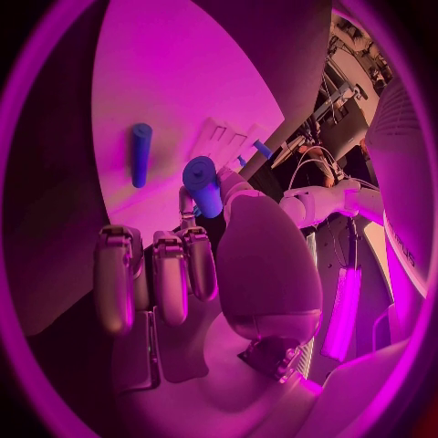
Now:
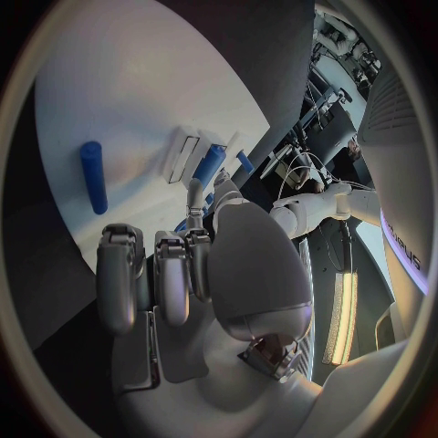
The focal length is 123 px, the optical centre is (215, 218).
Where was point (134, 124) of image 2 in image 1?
[176, 113]
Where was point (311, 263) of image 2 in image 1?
[317, 258]
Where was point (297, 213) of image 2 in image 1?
[307, 204]
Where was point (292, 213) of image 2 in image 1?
[301, 204]
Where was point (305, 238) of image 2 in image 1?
[313, 232]
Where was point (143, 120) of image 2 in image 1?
[184, 110]
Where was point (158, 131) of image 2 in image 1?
[193, 120]
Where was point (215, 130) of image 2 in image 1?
[237, 121]
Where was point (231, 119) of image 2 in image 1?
[251, 113]
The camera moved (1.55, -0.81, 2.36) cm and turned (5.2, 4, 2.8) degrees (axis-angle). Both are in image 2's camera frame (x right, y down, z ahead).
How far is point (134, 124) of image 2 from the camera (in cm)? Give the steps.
Match in image 1: (176, 113)
Lens distortion: too large to triangulate
Depth ≈ 6.6 cm
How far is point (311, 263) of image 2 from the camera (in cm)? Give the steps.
Match in image 1: (317, 258)
Lens distortion: too large to triangulate
Depth ≈ 210.2 cm
